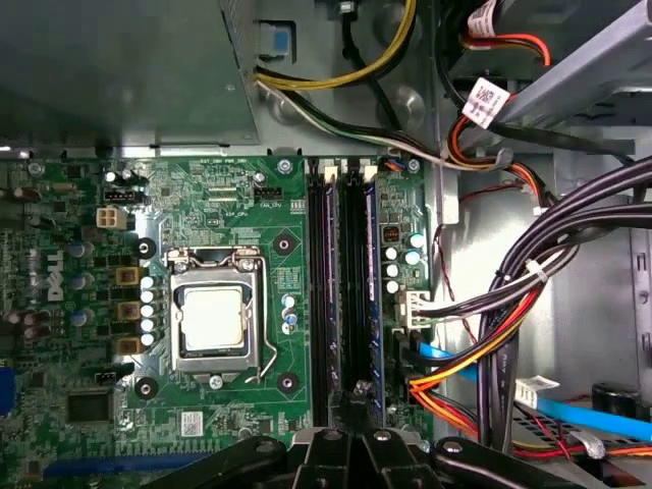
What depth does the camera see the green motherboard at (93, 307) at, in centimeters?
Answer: 21.4 cm
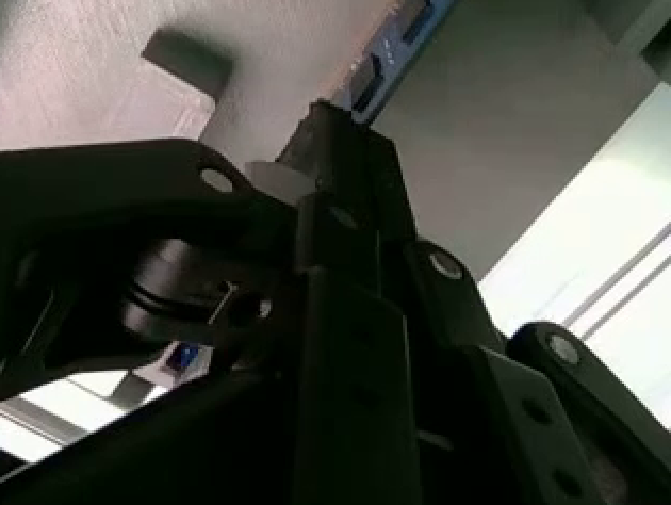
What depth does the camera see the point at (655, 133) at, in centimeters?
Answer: 18.1 cm
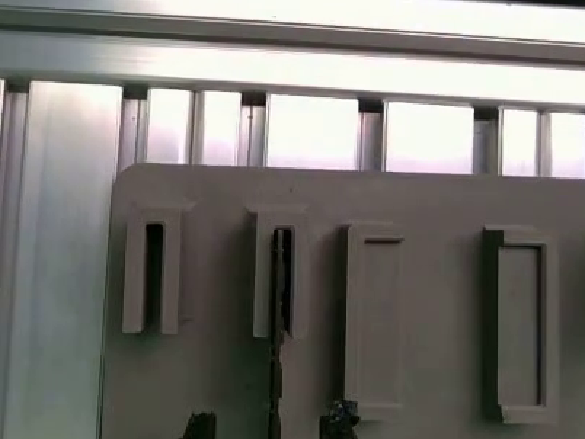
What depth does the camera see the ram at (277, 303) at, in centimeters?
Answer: 16.9 cm
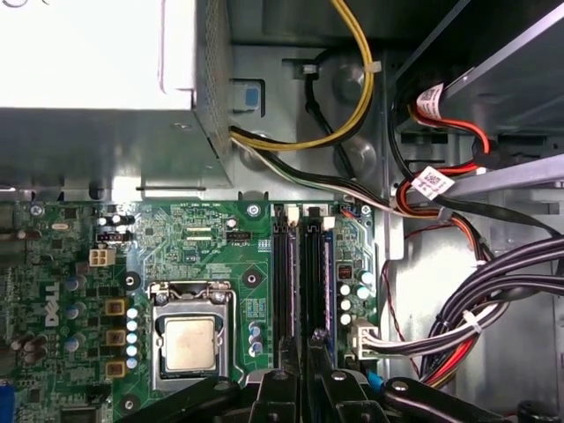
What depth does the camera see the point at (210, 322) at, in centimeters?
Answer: 21.3 cm
